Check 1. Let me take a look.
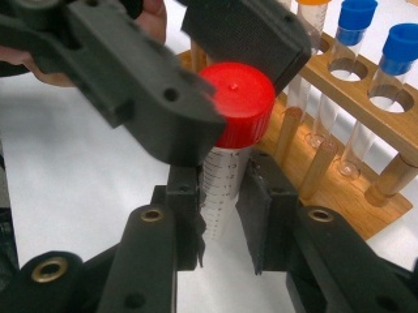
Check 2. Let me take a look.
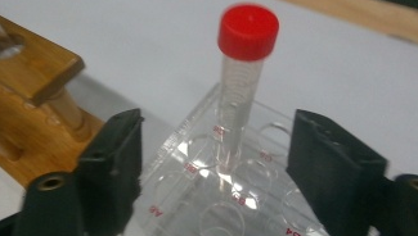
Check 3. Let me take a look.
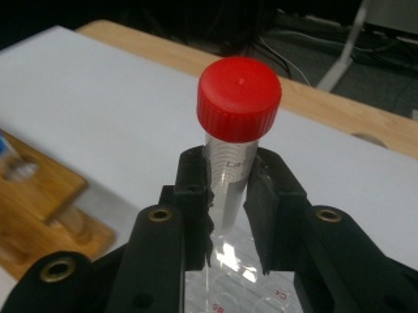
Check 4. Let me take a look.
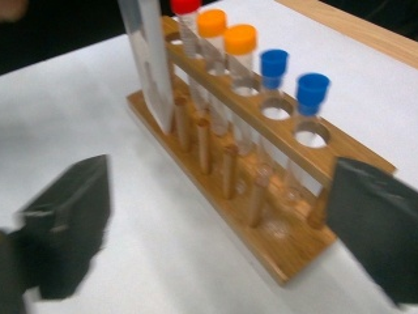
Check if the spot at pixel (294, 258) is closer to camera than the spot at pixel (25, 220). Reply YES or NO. NO.
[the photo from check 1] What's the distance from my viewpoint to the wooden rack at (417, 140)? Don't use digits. Six inches.
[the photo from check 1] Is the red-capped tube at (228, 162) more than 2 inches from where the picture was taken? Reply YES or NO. YES.
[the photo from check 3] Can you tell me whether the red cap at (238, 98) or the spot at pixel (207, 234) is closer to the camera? The red cap at (238, 98).
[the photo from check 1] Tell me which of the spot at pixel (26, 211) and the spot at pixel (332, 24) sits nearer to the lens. The spot at pixel (26, 211).
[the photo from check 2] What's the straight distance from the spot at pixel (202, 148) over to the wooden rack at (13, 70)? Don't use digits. Four inches.
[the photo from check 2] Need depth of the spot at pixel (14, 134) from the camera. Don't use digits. Eight inches.
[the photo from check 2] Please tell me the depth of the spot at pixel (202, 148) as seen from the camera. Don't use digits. Five inches.
